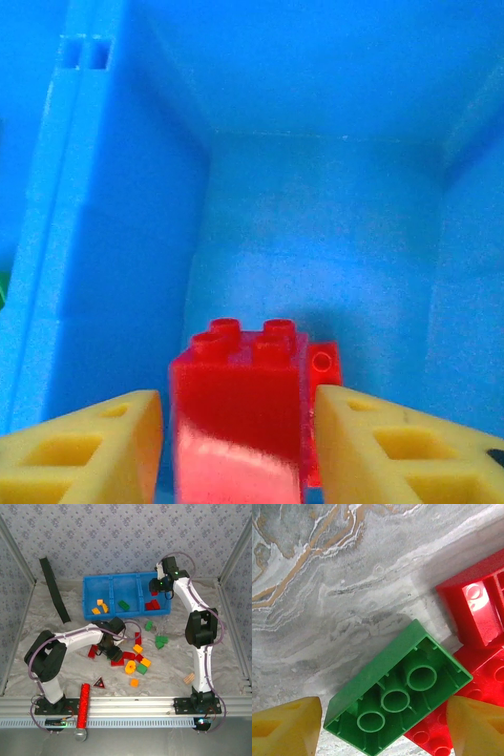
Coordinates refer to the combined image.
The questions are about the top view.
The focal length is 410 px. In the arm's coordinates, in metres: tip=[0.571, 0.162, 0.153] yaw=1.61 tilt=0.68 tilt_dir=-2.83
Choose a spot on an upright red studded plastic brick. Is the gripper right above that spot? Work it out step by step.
Upright red studded plastic brick: at (237, 399)
Spot straight below the gripper: (238, 407)
Error right in the image ≈ 0.001 m
Error up in the image ≈ 0.002 m
Image right, in the arm's axes = (cos(yaw), sin(yaw)) = (cos(1.61), sin(1.61)) = (-0.039, 0.999)
Image up, in the arm's axes = (-sin(yaw), cos(yaw)) = (-0.999, -0.039)
Move = error right * image right + error up * image up = 0.001 * (-0.039, 0.999) + 0.002 * (-0.999, -0.039) = (-0.002, 0.001) m
New position = tip + move = (0.571, 0.162) + (-0.002, 0.001) = (0.569, 0.163) m
Length of the move = sqrt((-0.002)^2 + 0.001^2) = 0.002 m
Lined up (within 0.02 m)? 0.002 < 0.02, so yes
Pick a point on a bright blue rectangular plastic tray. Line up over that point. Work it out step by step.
Bright blue rectangular plastic tray: at (315, 210)
Spot straight below the gripper: (238, 407)
Error right in the image ≈ 0.019 m
Error up in the image ≈ 0.083 m
Image right, in the arm's axes = (cos(yaw), sin(yaw)) = (cos(1.61), sin(1.61)) = (-0.039, 0.999)
Image up, in the arm's axes = (-sin(yaw), cos(yaw)) = (-0.999, -0.039)
Move = error right * image right + error up * image up = 0.019 * (-0.039, 0.999) + 0.083 * (-0.999, -0.039) = (-0.084, 0.016) m
New position = tip + move = (0.571, 0.162) + (-0.084, 0.016) = (0.487, 0.178) m
Length of the move = sqrt((-0.084)^2 + 0.016^2) = 0.086 m
Lined up before the move (within 0.02 m)? 0.086 >= 0.02, so no
